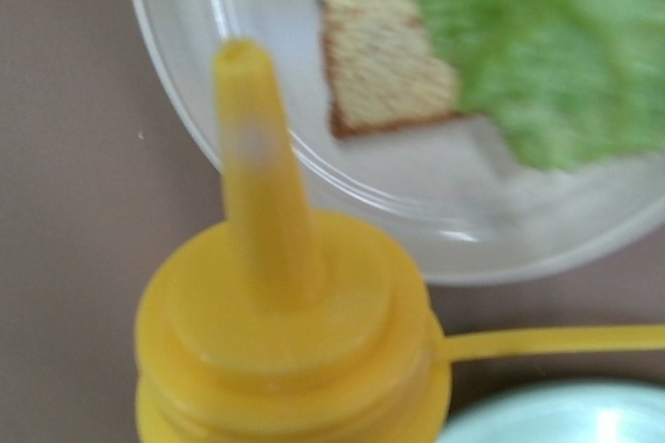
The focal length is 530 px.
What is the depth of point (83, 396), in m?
0.28
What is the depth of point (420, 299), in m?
0.09
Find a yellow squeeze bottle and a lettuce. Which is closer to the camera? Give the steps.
Yellow squeeze bottle: pixel (294, 364), depth ≈ 7.6 cm
Lettuce: pixel (593, 61), depth ≈ 14.2 cm
Comparison: 7.6 < 14.2
Closer to the camera: yellow squeeze bottle
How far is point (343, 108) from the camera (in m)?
0.17
